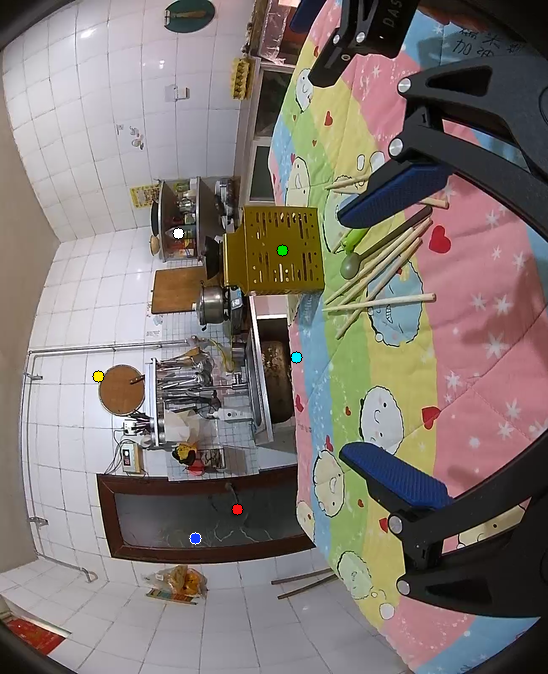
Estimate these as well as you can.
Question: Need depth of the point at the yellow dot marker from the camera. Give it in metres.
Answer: 1.61 m

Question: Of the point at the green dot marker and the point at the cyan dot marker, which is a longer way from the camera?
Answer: The point at the cyan dot marker

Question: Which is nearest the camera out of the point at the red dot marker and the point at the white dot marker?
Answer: The point at the red dot marker

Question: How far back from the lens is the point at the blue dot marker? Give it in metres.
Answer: 1.28 m

